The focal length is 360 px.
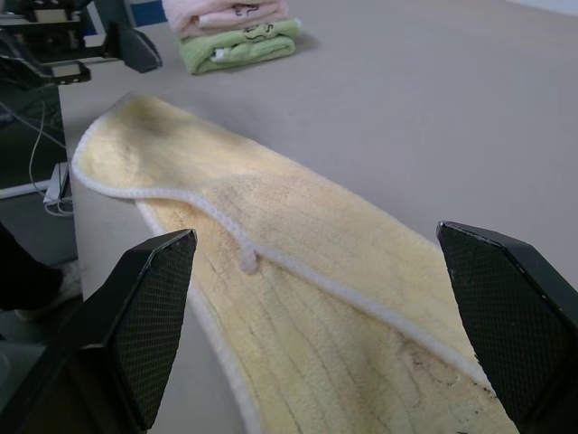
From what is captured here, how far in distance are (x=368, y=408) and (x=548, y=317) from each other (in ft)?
0.426

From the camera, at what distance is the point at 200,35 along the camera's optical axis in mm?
468

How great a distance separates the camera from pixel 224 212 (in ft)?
0.860

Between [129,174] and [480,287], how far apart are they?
309mm

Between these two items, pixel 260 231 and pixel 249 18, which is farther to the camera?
pixel 249 18

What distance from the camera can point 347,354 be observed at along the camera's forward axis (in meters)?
0.187

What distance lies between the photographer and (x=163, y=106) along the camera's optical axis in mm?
404

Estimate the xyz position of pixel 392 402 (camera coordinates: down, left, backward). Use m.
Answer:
(0.090, -0.051, -0.169)

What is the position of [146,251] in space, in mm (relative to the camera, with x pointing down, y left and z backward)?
(8, 30, -77)

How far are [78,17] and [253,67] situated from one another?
239mm

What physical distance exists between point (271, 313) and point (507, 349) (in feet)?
0.487

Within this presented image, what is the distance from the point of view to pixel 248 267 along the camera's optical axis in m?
0.229

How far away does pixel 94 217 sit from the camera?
289 millimetres

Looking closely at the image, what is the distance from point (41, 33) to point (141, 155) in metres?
0.121

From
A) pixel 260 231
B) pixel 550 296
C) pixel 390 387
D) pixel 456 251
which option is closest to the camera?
pixel 550 296

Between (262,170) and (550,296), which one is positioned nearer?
(550,296)

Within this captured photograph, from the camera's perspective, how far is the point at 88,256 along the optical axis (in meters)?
0.260

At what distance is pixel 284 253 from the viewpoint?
234 millimetres

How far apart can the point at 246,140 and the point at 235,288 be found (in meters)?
0.168

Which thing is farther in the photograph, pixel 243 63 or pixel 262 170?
pixel 243 63

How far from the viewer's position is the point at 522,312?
0.067m

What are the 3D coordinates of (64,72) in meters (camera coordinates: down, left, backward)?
(-0.122, 0.189, -0.301)

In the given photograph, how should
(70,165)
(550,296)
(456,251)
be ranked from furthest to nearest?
1. (70,165)
2. (456,251)
3. (550,296)
